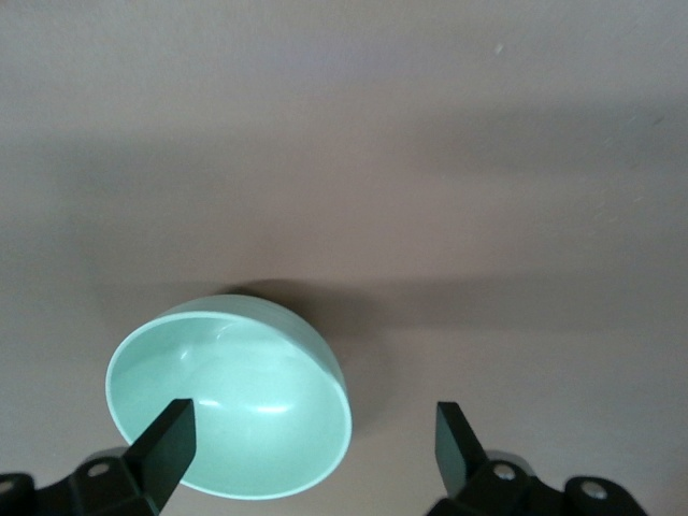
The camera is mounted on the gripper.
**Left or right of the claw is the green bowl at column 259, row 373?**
left

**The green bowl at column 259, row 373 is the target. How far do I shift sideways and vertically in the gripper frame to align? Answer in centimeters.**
left 4.6, down 2.8

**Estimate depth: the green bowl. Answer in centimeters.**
27.4

